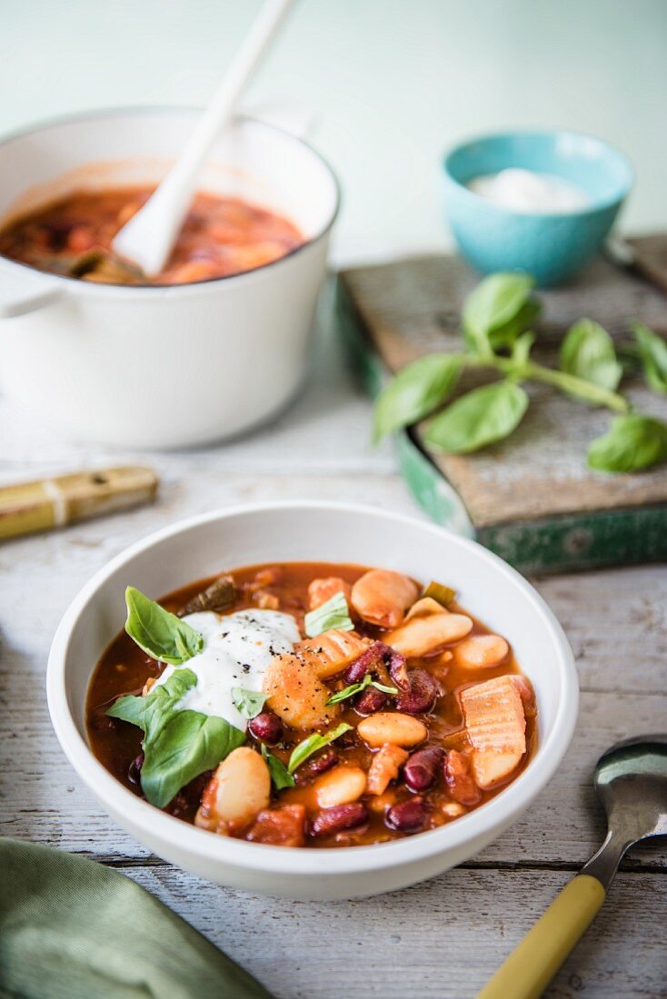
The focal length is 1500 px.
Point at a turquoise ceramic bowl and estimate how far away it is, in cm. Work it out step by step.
Location: (532, 230)
Edge pixels: (450, 218), (630, 186)
Apparent span = √((630 − 450)² + (218 − 186)²) = 183 px
True span ≈ 9.5 cm
Depth = focal length × true span ÷ apparent span = 1500 × 9.5 ÷ 183 = 77.9 cm
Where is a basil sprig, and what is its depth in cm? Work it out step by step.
Location: (175, 737)
Edge pixels: (158, 686), (189, 781)
Apparent span = √((189 − 158)² + (781 − 686)²) = 100 px
True span ≈ 3.3 cm
Depth = focal length × true span ÷ apparent span = 1500 × 3.3 ÷ 100 = 49.5 cm
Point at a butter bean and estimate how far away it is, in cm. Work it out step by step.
Location: (392, 729)
Edge pixels: (357, 728), (426, 730)
Apparent span = √((426 − 357)² + (730 − 728)²) = 69 px
True span ≈ 2.3 cm
Depth = focal length × true span ÷ apparent span = 1500 × 2.3 ÷ 69 = 50.0 cm
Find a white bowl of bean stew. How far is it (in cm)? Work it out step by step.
Location: (311, 697)
Edge pixels: (47, 686), (575, 709)
Apparent span = √((575 − 47)² + (709 − 686)²) = 529 px
True span ≈ 18.1 cm
Depth = focal length × true span ÷ apparent span = 1500 × 18.1 ÷ 529 = 51.3 cm
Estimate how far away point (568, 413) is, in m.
0.698
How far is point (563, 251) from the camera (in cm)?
76.8
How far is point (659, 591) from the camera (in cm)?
64.6
